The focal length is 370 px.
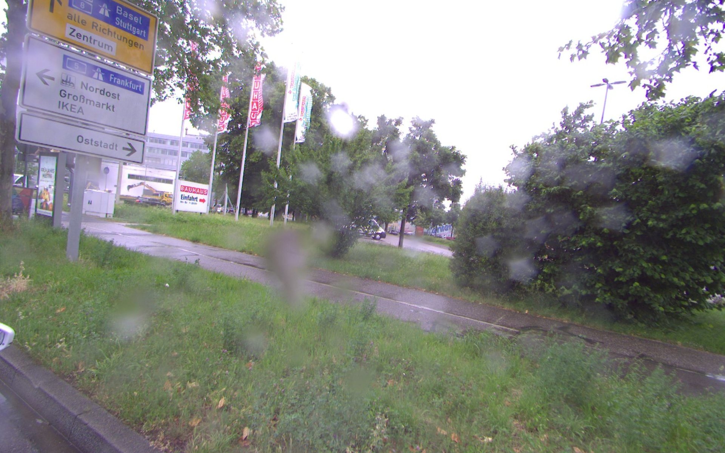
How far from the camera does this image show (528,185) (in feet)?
28.9

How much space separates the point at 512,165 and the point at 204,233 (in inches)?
504

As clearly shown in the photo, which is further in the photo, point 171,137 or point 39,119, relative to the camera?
point 171,137

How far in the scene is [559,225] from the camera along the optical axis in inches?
378

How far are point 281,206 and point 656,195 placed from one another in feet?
35.9

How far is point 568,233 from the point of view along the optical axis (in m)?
8.48

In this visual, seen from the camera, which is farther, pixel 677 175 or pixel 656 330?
pixel 656 330

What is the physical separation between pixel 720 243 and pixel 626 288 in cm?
163

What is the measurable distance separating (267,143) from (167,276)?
135ft

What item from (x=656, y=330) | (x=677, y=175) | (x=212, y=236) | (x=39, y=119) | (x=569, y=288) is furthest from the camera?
(x=212, y=236)

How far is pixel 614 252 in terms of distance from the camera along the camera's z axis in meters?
8.20

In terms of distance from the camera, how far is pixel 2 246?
7.12 metres

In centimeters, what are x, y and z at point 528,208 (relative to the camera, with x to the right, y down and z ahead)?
(401, -66, 908)

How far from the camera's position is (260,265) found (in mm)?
10754

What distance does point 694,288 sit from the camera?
7665 millimetres

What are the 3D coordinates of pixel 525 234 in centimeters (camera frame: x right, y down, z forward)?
(392, -6, 905)

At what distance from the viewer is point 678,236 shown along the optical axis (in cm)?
713

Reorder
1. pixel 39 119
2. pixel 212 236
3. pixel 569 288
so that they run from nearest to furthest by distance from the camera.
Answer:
1. pixel 39 119
2. pixel 569 288
3. pixel 212 236

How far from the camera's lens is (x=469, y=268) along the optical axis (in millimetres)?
9987

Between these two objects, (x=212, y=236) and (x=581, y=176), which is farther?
(x=212, y=236)

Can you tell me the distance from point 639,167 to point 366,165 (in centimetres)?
782

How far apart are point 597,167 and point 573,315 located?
10.2 ft

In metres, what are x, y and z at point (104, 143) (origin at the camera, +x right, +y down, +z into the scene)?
(-4.90, -1.70, 7.02)
